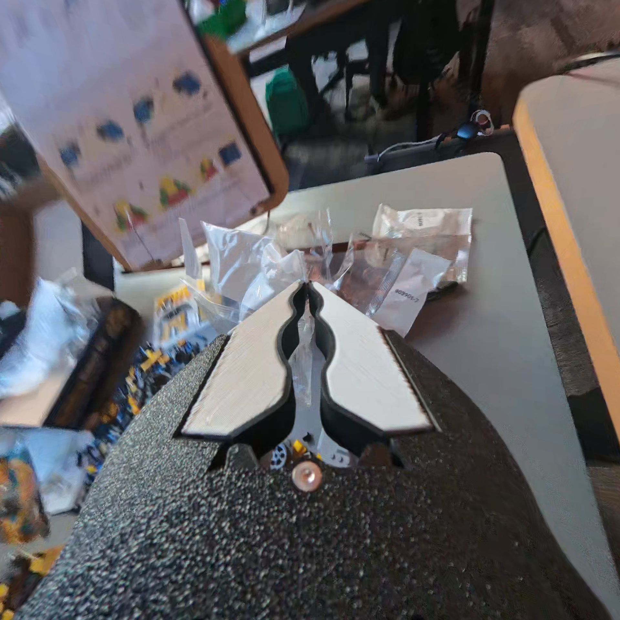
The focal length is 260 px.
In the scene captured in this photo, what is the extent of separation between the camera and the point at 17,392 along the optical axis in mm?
513

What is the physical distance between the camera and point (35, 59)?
358 millimetres

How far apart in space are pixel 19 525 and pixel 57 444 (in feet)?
0.644

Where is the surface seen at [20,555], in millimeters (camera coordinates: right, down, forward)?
(-357, 303, 321)

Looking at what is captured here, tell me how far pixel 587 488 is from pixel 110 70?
0.702 metres

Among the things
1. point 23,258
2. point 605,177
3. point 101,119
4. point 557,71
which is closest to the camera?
point 605,177

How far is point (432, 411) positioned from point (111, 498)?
0.245 feet

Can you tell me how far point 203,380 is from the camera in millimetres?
76

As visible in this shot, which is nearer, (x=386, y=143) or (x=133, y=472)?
(x=133, y=472)

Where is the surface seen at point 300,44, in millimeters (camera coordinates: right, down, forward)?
(-44, -1267, 1242)

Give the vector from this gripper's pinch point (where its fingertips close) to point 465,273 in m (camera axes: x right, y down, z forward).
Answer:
(0.192, -0.031, 0.167)

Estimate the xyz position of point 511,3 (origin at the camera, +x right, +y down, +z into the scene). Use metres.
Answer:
(1.465, -2.224, 1.889)

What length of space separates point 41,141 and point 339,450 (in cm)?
58.7

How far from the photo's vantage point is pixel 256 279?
0.170 metres

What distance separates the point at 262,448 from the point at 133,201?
499 millimetres

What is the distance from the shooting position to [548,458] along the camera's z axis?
0.731 ft

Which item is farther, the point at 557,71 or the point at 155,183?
the point at 557,71

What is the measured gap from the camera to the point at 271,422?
68 mm

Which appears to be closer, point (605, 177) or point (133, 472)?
point (133, 472)

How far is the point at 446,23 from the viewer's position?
1.368 m

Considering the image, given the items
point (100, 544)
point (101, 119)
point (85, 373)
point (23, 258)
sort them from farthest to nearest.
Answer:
1. point (23, 258)
2. point (85, 373)
3. point (101, 119)
4. point (100, 544)

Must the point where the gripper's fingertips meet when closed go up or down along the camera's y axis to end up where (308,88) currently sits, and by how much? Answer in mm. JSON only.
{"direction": "up", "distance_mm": 1456}

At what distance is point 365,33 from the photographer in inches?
45.59

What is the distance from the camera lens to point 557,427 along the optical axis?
0.230 m

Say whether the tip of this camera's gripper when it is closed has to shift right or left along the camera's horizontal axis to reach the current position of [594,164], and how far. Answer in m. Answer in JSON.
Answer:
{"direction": "right", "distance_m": 0.277}

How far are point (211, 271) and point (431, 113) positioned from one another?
2.014 m

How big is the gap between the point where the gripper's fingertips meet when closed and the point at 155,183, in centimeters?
40.8
